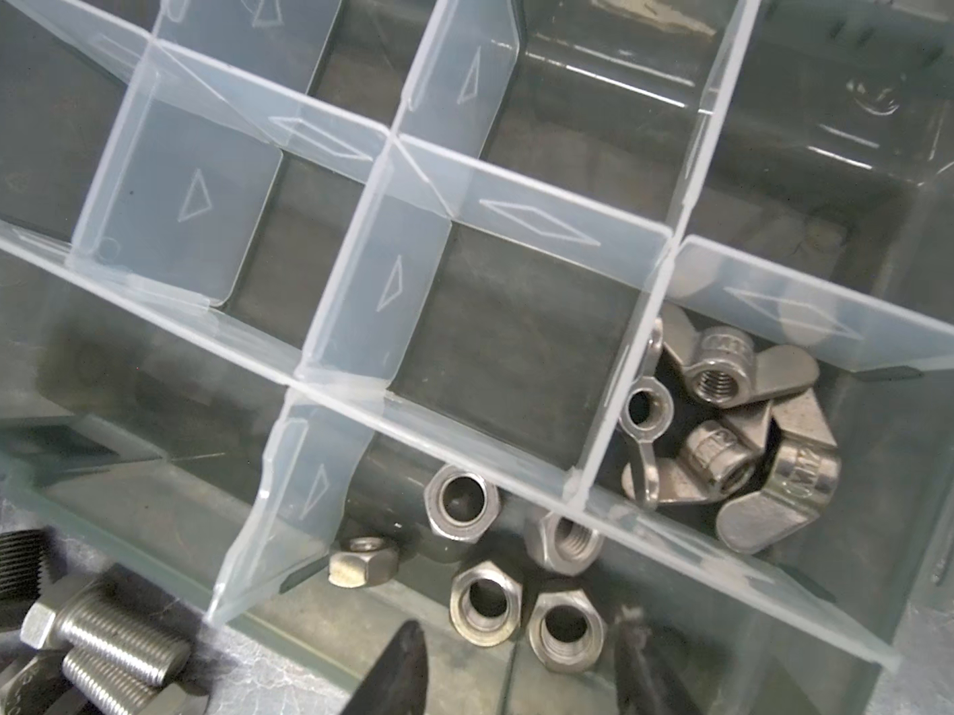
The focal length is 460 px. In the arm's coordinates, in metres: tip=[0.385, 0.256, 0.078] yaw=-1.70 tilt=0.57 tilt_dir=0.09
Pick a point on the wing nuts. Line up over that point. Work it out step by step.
Wing nuts: at (729, 434)
Going straight down, the gripper lands at: (540, 565)
Offset right in the picture ≈ 0.058 m
Offset up in the picture ≈ 0.043 m
Picture right, in the arm's axes = (cos(yaw), sin(yaw)) = (cos(-1.70), sin(-1.70)) = (-0.129, -0.992)
Picture up, in the arm's axes = (-sin(yaw), cos(yaw)) = (0.992, -0.129)
Move = offset right × picture right + offset up × picture up = 0.058 × (-0.129, -0.992) + 0.043 × (0.992, -0.129) = (0.035, -0.063) m
Target = tip + move = (0.385, 0.256) + (0.035, -0.063) = (0.420, 0.193) m
Length of the move = √(0.035² + (-0.063)²) = 0.072 m
Lined up to begin with (within 0.02 m)? 0.072 ≥ 0.02, so no
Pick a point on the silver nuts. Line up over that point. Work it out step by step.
Silver nuts: at (487, 601)
Going straight down, the gripper lands at: (540, 565)
Offset right in the picture ≈ -0.018 m
Offset up in the picture ≈ -0.010 m
Picture right, in the arm's axes = (cos(yaw), sin(yaw)) = (cos(-1.70), sin(-1.70)) = (-0.129, -0.992)
Picture up, in the arm's axes = (-sin(yaw), cos(yaw)) = (0.992, -0.129)
Move = offset right × picture right + offset up × picture up = -0.018 × (-0.129, -0.992) + (-0.010) × (0.992, -0.129) = (-0.008, 0.019) m
Target = tip + move = (0.385, 0.256) + (-0.008, 0.019) = (0.377, 0.275) m
Length of the move = √((-0.008)² + 0.019²) = 0.021 m
Lined up to begin with (within 0.02 m)? 0.021 ≥ 0.02, so no
